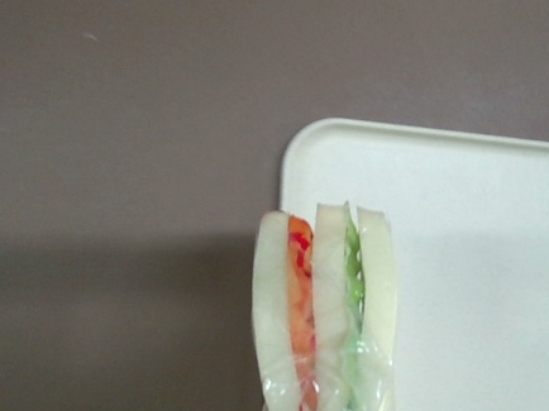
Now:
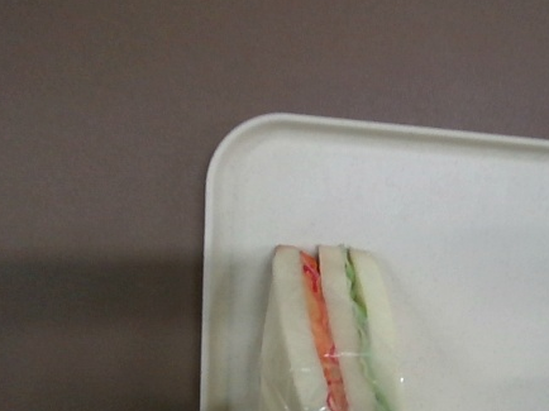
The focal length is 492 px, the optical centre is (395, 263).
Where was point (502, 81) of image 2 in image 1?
[499, 94]
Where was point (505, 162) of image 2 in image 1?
[500, 156]
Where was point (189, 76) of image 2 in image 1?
[269, 88]
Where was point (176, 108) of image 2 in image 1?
[259, 112]
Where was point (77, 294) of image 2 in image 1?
[186, 248]
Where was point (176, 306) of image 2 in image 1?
hidden
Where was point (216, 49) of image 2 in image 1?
[289, 68]
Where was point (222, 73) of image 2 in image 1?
[292, 86]
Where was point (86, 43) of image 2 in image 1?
[196, 63]
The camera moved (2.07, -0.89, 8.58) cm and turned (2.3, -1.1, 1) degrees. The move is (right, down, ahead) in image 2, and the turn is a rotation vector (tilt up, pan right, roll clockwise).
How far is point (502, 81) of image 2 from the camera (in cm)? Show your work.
Match in image 1: (499, 94)
Lens distortion: small
Without the rotation = (499, 94) rotated by (-2.3, 1.1, -1) degrees = (505, 113)
Disparity in y = 113 - 81 = 32 px
Pixels from centre = 113 - 263 = -150 px
Depth = (focal length · move down - pixels from centre · move ahead) / disparity = (492 · (-0.89) - (-150) · 8.58) / 32 = (-437.88 - (-1287)) / 32 = 849.12 / 32 = 26.5 cm
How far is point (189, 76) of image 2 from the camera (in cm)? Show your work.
Match in image 1: (269, 88)
Lens distortion: small
Without the rotation = (269, 88) rotated by (-2.3, 1.1, -1) degrees = (278, 113)
Disparity in x = 278 - 189 = 89 px
Pixels from centre = 278 - 395 = -117 px
Depth = (focal length · move right - pixels from centre · move ahead) / disparity = (492 · 2.07 - (-117) · 8.58) / 89 = (1018.44 - (-1003.86)) / 89 = 2022.3 / 89 = 22.7 cm
